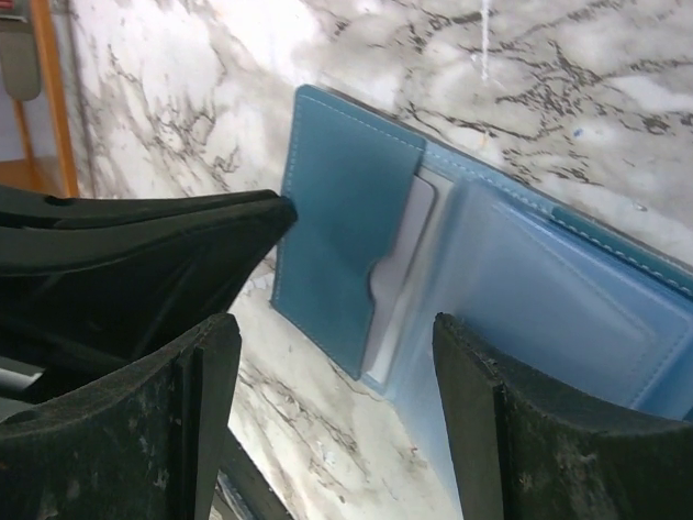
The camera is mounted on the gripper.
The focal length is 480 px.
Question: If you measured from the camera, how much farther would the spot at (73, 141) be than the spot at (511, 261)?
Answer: 33.4 centimetres.

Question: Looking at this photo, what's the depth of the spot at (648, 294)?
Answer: 10.6 centimetres.

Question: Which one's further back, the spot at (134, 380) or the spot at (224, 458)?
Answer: The spot at (224, 458).

